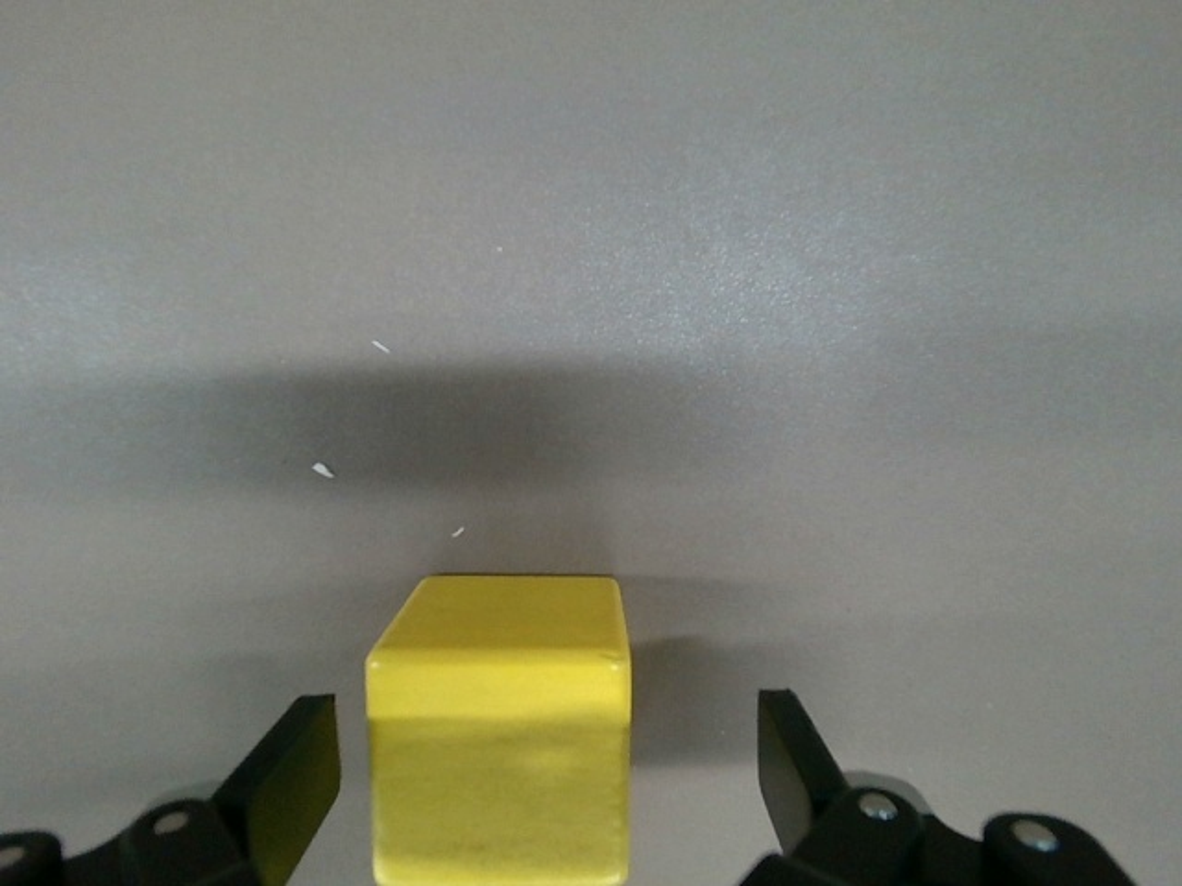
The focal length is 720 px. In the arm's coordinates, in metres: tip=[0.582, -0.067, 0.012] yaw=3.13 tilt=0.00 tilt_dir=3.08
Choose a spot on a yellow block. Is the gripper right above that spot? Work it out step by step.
Yellow block: at (499, 730)
Going straight down, the gripper lands at: (548, 705)
Offset right in the image ≈ -0.007 m
Offset up in the image ≈ 0.013 m (as if seen from straight overhead; perspective puts the point's pixel below the landing spot)
Image right, in the arm's axes = (cos(yaw), sin(yaw)) = (cos(3.13), sin(3.13)) = (-1.000, 0.012)
Image up, in the arm's axes = (-sin(yaw), cos(yaw)) = (-0.012, -1.000)
Move = offset right × image right + offset up × image up = -0.007 × (-1.000, 0.012) + 0.013 × (-0.012, -1.000) = (0.007, -0.013) m
Target = tip + move = (0.582, -0.067) + (0.007, -0.013) = (0.589, -0.080) m
Distance to move = √(0.007² + (-0.013)²) = 0.015 m
Lined up (within 0.02 m)? 0.015 < 0.02, so yes
